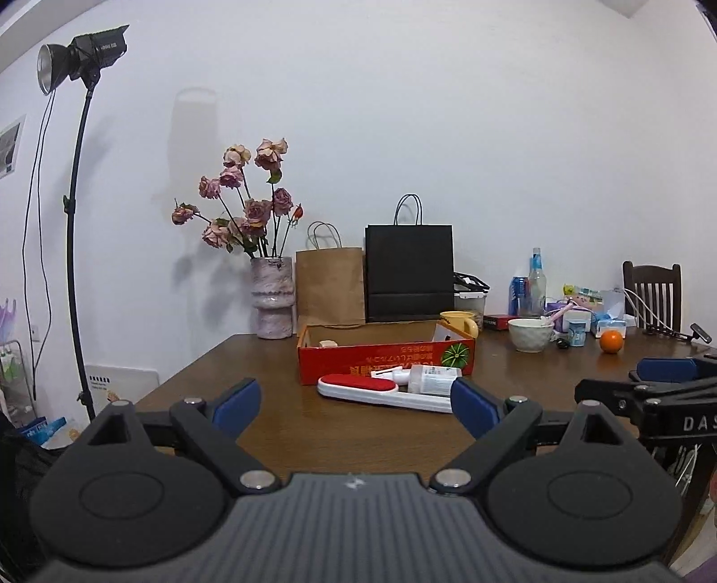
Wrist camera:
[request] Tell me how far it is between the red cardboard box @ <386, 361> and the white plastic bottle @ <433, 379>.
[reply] 0.117 m
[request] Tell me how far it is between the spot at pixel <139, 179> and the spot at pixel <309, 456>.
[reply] 1.193 m
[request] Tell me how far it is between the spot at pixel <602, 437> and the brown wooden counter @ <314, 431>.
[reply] 0.387 m
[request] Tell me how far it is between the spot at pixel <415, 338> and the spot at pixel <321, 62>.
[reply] 1.006 m
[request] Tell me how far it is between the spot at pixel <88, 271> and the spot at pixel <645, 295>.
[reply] 2.281 m
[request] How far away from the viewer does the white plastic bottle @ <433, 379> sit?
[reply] 0.493 m
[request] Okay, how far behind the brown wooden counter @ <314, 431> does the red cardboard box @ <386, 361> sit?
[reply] 0.178 m
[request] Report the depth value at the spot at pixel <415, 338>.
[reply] 0.825 m
